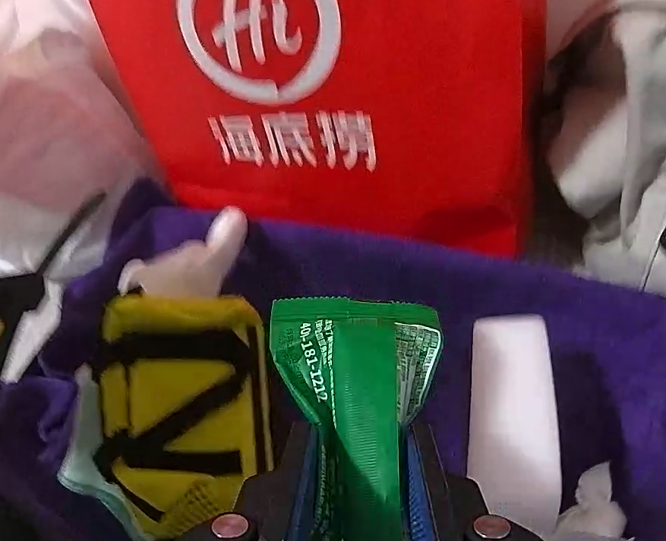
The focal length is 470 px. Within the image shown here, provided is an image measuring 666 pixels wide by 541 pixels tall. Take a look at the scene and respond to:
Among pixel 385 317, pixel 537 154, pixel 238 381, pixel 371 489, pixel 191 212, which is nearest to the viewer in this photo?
pixel 371 489

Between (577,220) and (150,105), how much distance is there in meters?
0.26

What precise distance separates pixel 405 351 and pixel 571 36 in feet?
0.63

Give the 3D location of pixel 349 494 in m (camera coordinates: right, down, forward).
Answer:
(0.003, 0.051, 0.099)

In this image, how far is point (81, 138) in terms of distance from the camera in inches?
11.19

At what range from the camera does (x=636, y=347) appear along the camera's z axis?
0.17 metres

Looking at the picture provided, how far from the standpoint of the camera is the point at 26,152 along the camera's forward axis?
0.26 m

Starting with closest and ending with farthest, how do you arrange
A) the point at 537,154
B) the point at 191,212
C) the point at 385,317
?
the point at 385,317 → the point at 537,154 → the point at 191,212

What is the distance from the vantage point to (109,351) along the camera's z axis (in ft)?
0.57

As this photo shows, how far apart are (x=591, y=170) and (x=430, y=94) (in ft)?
0.29

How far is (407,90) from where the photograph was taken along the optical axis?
0.18 metres

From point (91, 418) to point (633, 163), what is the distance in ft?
0.91

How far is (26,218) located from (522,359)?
0.32 metres

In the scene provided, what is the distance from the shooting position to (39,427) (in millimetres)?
228

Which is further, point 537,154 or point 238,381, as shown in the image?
point 537,154

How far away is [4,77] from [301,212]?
22.5 centimetres

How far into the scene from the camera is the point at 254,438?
18.8 centimetres

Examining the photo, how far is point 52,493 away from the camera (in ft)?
0.65

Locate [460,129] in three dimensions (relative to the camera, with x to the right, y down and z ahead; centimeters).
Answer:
(5.3, -6.1, 18.9)

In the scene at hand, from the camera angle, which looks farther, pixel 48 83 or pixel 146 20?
pixel 48 83

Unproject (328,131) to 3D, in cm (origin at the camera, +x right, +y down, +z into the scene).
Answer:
(-0.3, -6.6, 21.6)

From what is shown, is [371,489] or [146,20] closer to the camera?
[371,489]

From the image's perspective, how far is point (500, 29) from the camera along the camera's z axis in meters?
0.15
